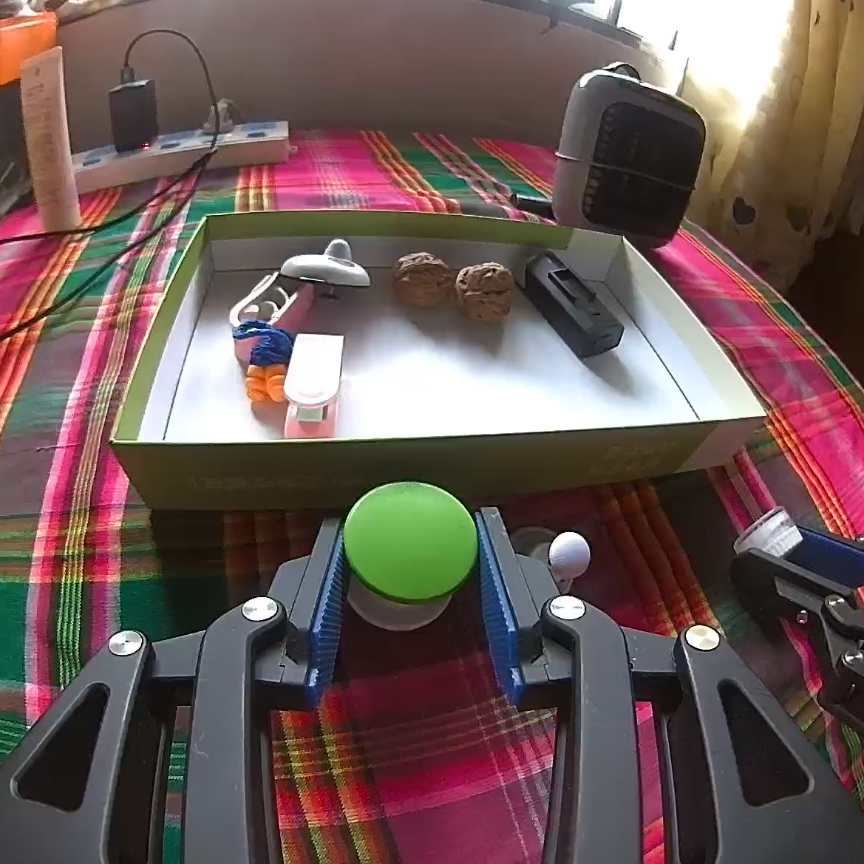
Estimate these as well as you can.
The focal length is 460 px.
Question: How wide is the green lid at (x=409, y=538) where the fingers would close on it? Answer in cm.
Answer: 3.1 cm.

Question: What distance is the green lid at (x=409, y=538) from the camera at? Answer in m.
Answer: 0.104 m.

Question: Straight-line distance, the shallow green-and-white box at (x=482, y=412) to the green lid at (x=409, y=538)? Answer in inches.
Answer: 3.4 in.

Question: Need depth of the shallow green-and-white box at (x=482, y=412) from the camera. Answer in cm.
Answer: 17.9 cm.

